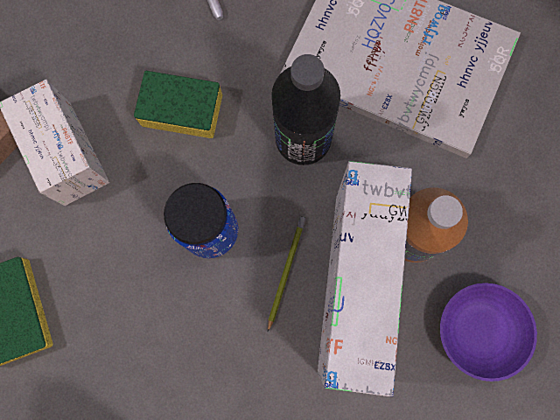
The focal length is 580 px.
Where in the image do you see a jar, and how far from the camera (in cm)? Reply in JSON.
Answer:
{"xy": [200, 220], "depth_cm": 58.7}

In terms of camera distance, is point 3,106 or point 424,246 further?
point 3,106

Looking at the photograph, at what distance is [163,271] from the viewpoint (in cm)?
69.2

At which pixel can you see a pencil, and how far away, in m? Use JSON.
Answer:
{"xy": [286, 271], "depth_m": 0.682}

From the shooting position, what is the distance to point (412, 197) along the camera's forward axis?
0.595 metres

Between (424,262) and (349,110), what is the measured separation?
0.680ft

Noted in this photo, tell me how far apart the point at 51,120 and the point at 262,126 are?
0.245 meters

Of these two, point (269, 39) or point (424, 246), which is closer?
point (424, 246)

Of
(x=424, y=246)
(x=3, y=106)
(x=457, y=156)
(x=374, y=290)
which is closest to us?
(x=374, y=290)

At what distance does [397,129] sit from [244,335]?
1.016 feet

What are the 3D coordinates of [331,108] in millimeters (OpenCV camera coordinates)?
(50, -99, 572)

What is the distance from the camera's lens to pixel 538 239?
69.0cm

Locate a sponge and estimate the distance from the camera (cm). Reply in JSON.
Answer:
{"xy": [178, 104], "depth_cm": 69.3}

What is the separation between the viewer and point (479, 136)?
0.715 m

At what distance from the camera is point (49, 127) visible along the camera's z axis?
2.136ft

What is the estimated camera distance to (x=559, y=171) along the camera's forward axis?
705 mm

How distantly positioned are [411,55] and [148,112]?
327 millimetres

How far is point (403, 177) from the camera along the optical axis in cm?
54.4

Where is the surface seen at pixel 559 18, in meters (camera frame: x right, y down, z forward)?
(0.356, -0.243, 0.742)

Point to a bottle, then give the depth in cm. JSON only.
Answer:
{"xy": [304, 110], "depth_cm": 56.0}

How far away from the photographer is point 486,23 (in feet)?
2.374
